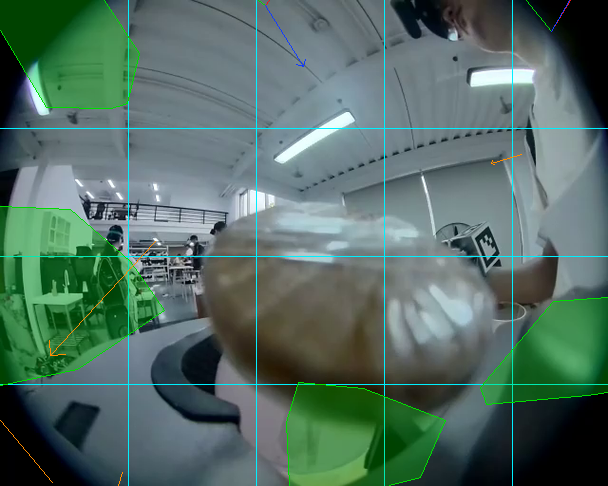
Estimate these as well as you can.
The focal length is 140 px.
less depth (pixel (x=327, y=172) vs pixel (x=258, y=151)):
Pixel (x=258, y=151).
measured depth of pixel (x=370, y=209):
291 cm.
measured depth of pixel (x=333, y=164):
273 cm.
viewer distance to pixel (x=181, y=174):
184 cm.
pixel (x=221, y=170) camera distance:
233 cm.
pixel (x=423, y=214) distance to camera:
221 cm.
